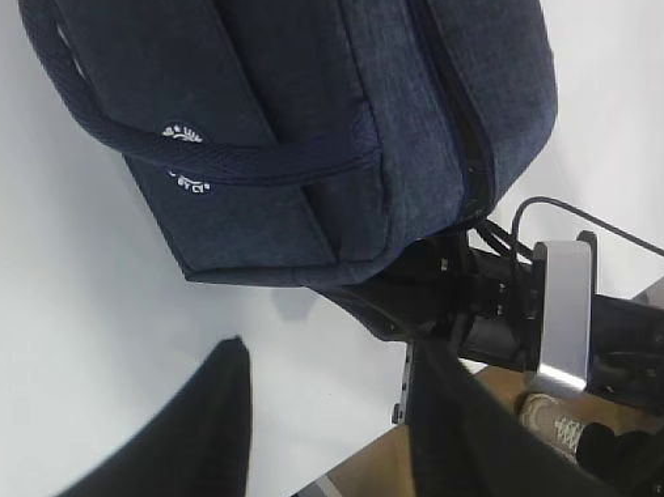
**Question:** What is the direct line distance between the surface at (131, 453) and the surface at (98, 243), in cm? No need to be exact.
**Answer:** 27 cm

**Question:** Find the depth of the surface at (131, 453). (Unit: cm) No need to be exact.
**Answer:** 8 cm

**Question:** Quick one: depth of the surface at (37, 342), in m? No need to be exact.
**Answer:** 0.32 m

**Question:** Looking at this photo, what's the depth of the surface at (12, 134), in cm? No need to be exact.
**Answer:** 31 cm

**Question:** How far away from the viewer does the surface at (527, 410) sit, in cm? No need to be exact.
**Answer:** 142 cm

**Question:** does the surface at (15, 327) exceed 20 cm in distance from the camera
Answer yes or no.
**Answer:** Yes

